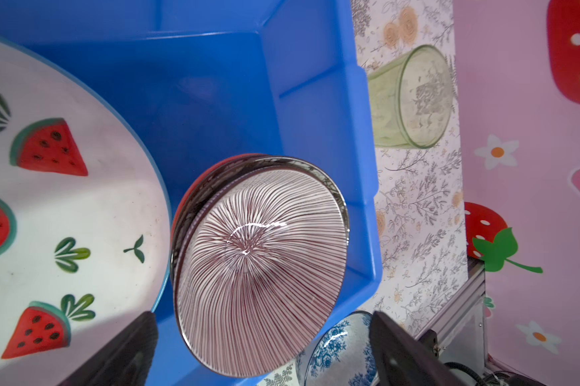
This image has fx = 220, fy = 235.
<question>From which side should air be blown at the floral cloth at (404, 18) to move it away from the photo's middle, left or right?
[a] left
[b] right</question>
<answer>a</answer>
<question>With pixel columns counted from the left edge, is the centre column minus the plate at (62, 210)'s column positive or negative?
[a] negative
[b] positive</question>
<answer>b</answer>
